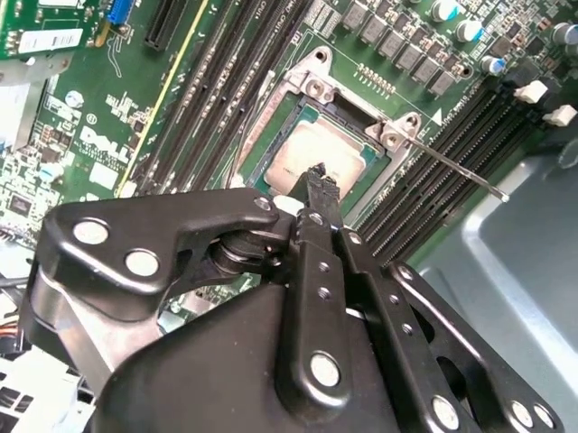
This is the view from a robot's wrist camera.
Give me the depth of the surface at (340, 81).
Somewhere near 0.172m.

Can you tell me which is farther away, the surface at (23, 249) or the surface at (317, 127)?
Farther: the surface at (23, 249)

If I'm looking through this camera, how far away is the surface at (554, 307)?
Its depth is about 0.143m.

Is the surface at (265, 142) farther from the camera than the surface at (84, 291), or is it the other way around?
The surface at (265, 142) is deeper.

Length of the straight line joining the surface at (265, 142) and the surface at (554, 307)?
roughly 0.147m

distance from camera to the surface at (192, 252)?
About 0.094m.

what's the real distance the surface at (317, 127) to the surface at (192, 252)
About 0.105m.

